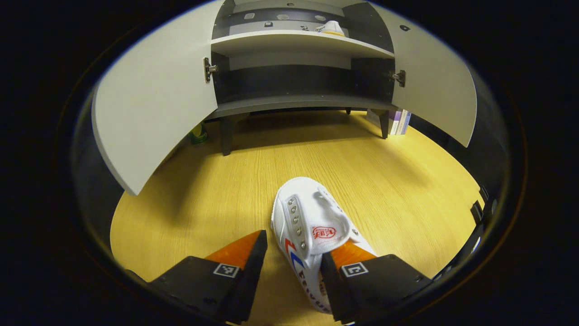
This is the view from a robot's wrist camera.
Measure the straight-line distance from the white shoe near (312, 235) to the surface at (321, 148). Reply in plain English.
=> Looks like 10.3 inches.
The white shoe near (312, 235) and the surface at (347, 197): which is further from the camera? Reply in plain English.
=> The surface at (347, 197), I'd say.
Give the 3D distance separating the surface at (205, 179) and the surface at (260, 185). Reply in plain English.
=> They're about 4.9 inches apart.
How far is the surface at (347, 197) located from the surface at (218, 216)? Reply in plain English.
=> I'd say 8.5 inches.
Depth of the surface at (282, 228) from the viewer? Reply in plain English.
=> Depth: 5.8 inches.
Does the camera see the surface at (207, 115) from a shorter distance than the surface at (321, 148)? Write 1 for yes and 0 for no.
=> 1
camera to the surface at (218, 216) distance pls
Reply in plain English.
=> Somewhere near 7.8 inches.
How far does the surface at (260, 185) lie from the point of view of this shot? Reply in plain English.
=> Around 10.0 inches.
